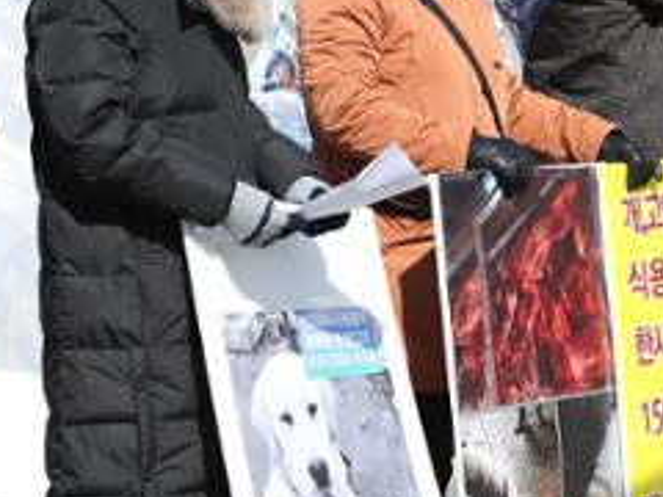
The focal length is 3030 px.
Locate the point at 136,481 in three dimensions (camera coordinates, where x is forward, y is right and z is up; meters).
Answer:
(5.61, -0.36, -0.43)

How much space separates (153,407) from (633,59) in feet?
6.31

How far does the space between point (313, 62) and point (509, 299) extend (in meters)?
0.68

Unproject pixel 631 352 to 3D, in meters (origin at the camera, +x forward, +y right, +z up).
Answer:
(6.90, 0.68, -0.24)

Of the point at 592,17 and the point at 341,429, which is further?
the point at 592,17

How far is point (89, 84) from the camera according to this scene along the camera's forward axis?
5550 millimetres

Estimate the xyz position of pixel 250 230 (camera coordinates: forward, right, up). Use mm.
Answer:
(5549, -149, 33)

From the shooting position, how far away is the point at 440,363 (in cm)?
653

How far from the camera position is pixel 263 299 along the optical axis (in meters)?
5.74

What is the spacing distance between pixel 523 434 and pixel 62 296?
1.28 m

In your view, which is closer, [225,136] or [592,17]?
[225,136]

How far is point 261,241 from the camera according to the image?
18.3 ft

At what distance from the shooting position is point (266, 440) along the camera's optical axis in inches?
222

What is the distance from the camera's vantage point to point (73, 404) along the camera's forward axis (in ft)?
18.5

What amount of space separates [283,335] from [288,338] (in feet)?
0.05

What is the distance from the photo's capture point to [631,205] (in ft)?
22.6

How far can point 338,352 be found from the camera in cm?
586

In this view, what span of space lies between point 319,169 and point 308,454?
65cm

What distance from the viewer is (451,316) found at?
20.7 feet

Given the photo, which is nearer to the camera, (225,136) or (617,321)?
(225,136)

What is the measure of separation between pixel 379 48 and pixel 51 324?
1.05 m
